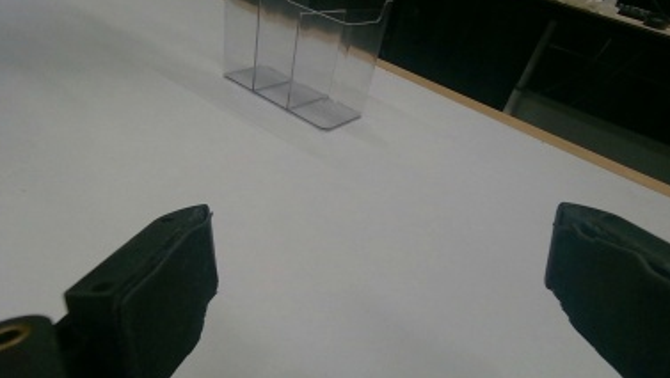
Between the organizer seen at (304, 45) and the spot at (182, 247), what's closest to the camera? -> The spot at (182, 247).
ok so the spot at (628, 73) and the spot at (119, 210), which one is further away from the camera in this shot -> The spot at (628, 73).
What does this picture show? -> A clear plastic container with dividers stands on a white tabletop, with two dark gripper fingers in the foreground.
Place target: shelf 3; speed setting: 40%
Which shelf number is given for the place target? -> Shelf 3
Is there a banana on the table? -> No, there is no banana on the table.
